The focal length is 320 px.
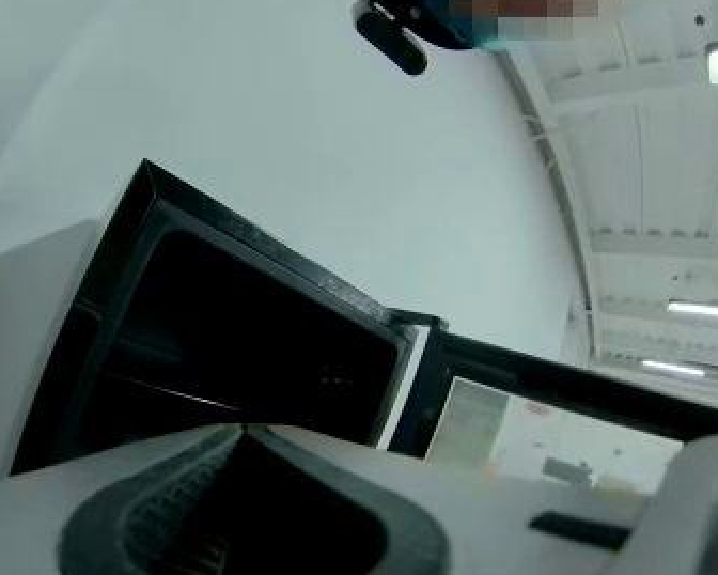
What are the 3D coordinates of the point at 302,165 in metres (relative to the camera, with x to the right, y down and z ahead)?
(-0.115, -0.271, 0.685)

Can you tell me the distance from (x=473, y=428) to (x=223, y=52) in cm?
75.1

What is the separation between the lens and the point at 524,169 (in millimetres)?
1982

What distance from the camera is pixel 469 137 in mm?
1353

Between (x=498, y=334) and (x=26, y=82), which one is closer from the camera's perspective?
(x=26, y=82)

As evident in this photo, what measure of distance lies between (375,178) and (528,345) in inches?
74.34

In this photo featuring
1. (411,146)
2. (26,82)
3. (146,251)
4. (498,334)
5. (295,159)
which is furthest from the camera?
(498,334)

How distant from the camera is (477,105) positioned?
4.735 ft

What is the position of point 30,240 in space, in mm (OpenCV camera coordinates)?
(-454, -62, 295)

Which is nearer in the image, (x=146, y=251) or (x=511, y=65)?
(x=146, y=251)

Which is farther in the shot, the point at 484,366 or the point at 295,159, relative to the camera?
the point at 295,159

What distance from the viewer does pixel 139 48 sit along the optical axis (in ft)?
1.25

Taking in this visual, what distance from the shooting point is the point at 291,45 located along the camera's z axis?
2.102 ft

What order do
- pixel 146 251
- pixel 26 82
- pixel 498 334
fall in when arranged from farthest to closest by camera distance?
pixel 498 334, pixel 26 82, pixel 146 251

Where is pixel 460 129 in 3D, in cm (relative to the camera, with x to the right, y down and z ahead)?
(44.3, -62.5, 128.9)

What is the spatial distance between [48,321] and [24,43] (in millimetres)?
447

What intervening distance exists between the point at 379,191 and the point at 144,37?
26.78 inches

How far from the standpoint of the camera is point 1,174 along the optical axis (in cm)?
24.3

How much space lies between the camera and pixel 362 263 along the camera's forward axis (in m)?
0.86

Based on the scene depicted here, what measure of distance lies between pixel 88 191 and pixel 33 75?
208mm

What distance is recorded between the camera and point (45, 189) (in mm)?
304

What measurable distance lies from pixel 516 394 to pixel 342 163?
24.65 inches

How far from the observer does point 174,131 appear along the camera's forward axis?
1.495 ft
